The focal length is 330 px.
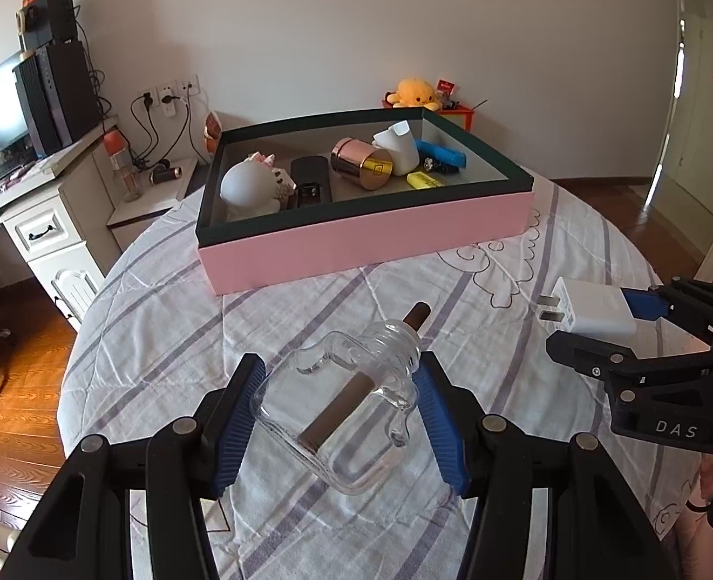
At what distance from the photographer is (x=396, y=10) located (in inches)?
38.17

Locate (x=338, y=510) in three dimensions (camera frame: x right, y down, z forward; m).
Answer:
(-0.007, 0.106, 0.134)

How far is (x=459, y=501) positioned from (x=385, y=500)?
3.7 cm

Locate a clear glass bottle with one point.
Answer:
(344, 405)

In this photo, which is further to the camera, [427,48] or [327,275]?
[427,48]

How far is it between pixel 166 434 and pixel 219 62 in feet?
4.36

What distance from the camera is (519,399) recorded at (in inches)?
6.82

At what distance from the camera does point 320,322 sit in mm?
219

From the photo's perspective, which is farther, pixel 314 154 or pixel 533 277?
pixel 314 154

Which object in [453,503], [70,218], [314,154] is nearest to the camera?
[453,503]

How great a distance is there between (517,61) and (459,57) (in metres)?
0.36

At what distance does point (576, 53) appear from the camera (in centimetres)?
119.9

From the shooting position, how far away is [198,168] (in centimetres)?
116.7

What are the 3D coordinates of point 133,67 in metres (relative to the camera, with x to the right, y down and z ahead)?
(-0.834, -0.839, 0.832)

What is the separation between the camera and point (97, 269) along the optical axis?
81.1 centimetres

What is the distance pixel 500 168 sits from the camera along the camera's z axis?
0.29 meters

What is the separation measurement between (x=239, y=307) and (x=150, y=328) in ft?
0.24

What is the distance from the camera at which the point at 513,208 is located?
0.27 metres

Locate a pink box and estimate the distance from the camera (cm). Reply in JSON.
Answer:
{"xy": [371, 238], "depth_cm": 24.5}
